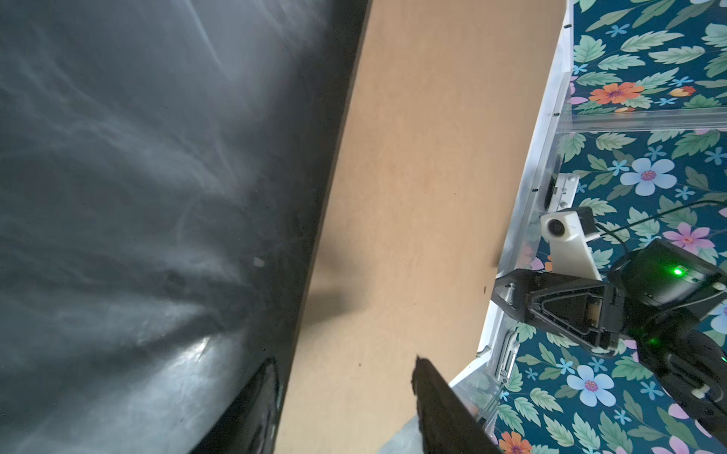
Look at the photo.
Question: Which is closer: point column 92, row 285, point column 195, row 428?
Answer: point column 92, row 285

Question: Which sits closer to the camera, point column 388, row 117 or point column 557, row 158, in this frame?
Answer: point column 388, row 117

Question: Point column 81, row 114 is less than 3 cm from camera, true? (Y/N)
Answer: N

Question: Give the depth of point column 367, row 83 relative to the camera.
Answer: 9.2 cm

Question: Please report the distance between the lens and point column 150, row 316.
Answer: 8.5 cm

